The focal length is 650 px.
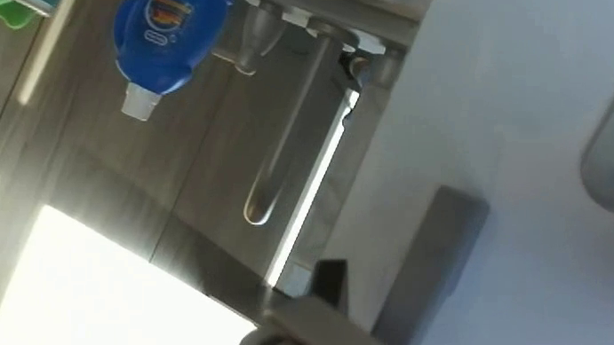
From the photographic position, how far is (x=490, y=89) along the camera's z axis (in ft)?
0.525

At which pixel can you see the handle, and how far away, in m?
[434,269], 0.148 m

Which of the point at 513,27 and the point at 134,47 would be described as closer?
the point at 513,27

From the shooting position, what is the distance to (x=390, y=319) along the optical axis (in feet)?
0.492

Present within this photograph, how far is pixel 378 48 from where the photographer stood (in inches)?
18.20

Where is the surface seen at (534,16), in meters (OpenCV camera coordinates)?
(0.057, -0.040, 0.160)

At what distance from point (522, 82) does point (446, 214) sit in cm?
4.0

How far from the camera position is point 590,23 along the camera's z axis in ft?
0.514

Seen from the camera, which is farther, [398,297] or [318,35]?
[318,35]

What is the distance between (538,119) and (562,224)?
2.7 cm

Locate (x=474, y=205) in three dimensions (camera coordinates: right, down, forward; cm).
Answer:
(4.0, 0.8, 15.4)

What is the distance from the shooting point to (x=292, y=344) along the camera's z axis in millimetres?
110

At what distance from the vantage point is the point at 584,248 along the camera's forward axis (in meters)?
0.152

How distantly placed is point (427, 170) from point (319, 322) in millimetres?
60

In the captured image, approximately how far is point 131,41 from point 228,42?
76 millimetres

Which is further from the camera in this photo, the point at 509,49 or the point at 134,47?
the point at 134,47

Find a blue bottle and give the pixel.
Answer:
(171,19)

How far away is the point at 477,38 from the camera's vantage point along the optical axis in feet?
0.532

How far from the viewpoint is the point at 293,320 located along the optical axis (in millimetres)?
116
